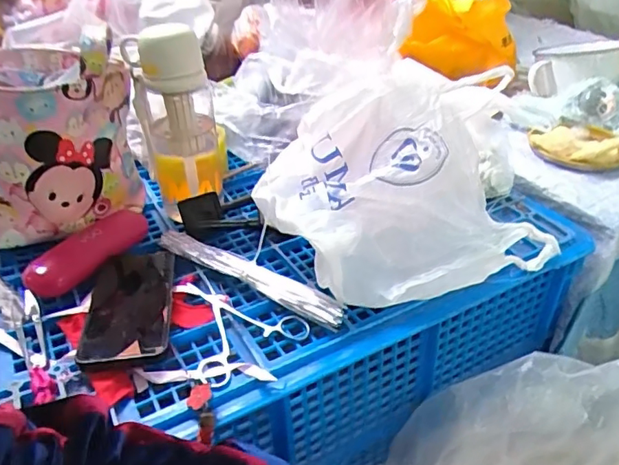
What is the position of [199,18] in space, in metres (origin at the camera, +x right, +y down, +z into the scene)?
(-0.176, -0.343, 0.849)

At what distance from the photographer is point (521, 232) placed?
53.2 centimetres

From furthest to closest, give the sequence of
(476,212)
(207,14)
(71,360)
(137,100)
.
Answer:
(207,14) > (137,100) > (476,212) > (71,360)

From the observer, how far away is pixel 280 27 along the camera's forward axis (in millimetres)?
591

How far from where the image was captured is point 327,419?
533mm

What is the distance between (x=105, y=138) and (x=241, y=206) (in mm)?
180

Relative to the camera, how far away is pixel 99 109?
59.3 cm

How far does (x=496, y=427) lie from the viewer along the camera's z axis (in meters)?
0.51

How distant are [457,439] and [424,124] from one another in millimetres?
312

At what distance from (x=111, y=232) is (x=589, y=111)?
72.6cm

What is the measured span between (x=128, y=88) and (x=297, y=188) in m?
0.23

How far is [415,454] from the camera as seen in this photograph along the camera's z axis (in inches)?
21.07

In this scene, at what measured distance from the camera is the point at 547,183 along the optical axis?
2.371 feet

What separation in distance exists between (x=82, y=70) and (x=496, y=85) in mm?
460

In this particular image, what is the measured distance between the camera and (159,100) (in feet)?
2.27

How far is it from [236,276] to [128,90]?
0.25m

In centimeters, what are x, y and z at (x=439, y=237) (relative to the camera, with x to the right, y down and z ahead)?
(12.8, 0.5, 52.0)

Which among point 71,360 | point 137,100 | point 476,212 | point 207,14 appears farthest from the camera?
point 207,14

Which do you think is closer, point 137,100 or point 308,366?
point 308,366

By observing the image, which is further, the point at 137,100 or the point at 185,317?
the point at 137,100

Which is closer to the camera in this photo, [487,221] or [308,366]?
[308,366]

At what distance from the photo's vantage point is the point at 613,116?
81.5 cm

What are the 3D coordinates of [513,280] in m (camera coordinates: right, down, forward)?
(0.217, 0.052, 0.562)
